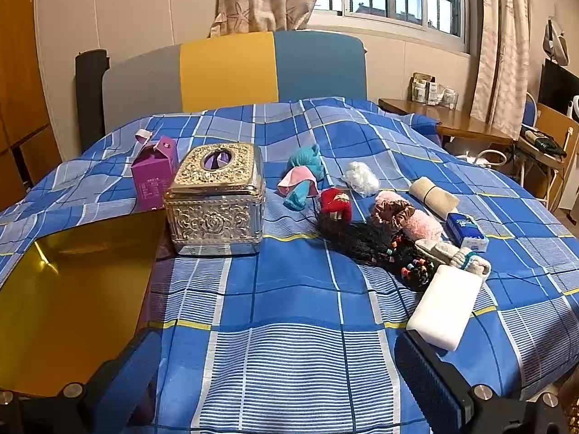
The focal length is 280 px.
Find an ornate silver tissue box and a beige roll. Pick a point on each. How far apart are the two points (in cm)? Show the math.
Ornate silver tissue box: at (215, 207), depth ≈ 31.7 cm
Beige roll: at (432, 196), depth ≈ 44.8 cm
Gap in the image plane ≈ 35.6 cm
Depth gap = 44.8 - 31.7 = 13.1 cm
Distance = sqrt(gap in the image plane^2 + depth gap^2) = sqrt(35.6^2 + 13.1^2) = 37.9 cm
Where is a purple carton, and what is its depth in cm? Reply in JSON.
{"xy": [154, 178], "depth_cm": 36.0}
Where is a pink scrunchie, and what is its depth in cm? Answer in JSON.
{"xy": [421, 224], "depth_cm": 36.6}
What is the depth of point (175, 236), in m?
0.34
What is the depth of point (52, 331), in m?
0.27
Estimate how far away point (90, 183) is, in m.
0.61
